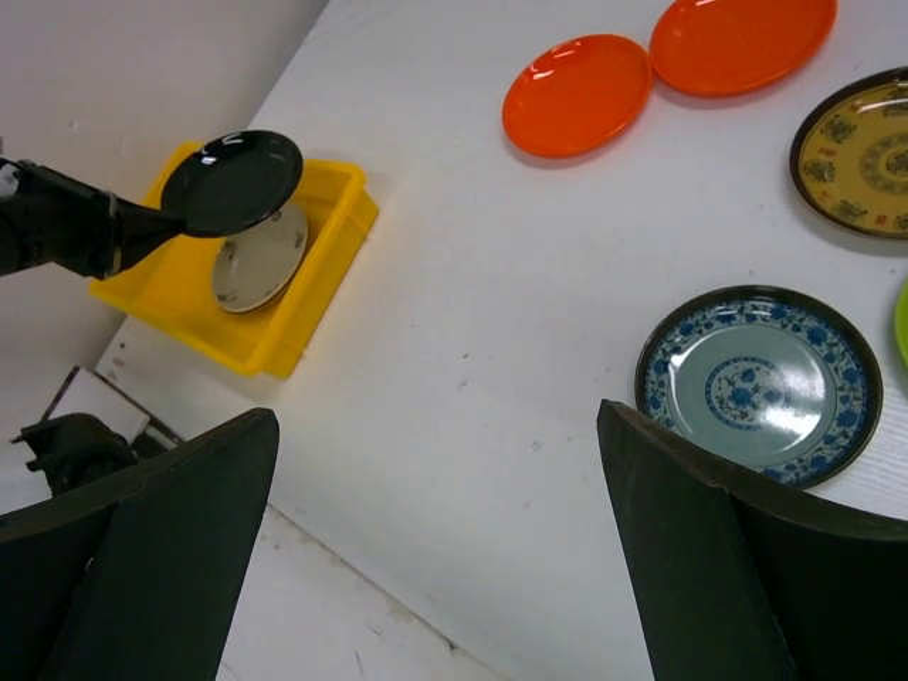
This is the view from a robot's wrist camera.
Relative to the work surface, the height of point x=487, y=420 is 0.0 cm.
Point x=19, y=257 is 24.9 cm above the work surface.
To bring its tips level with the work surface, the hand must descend 29.6 cm.
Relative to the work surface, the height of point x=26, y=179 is 25.9 cm.
